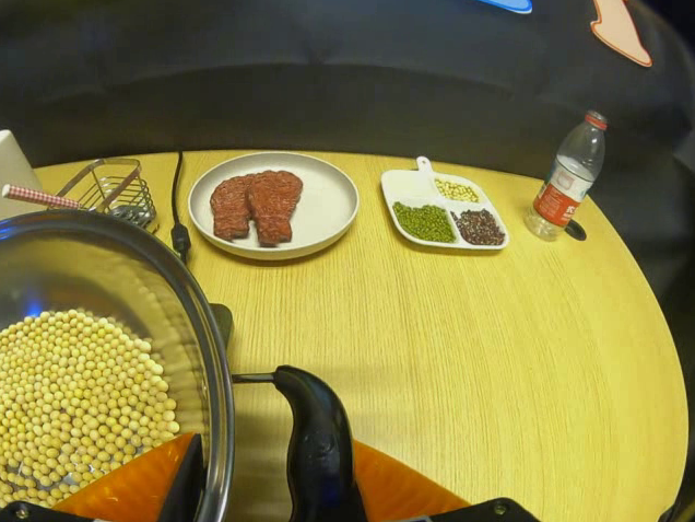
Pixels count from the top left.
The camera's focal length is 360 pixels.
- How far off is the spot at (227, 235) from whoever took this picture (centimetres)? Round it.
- 37 cm
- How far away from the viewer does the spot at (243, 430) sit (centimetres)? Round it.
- 24 cm
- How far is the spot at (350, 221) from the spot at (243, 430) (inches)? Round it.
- 10 in
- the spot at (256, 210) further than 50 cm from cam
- nope
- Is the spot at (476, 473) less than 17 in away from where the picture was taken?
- yep
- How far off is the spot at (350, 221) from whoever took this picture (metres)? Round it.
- 0.39 m
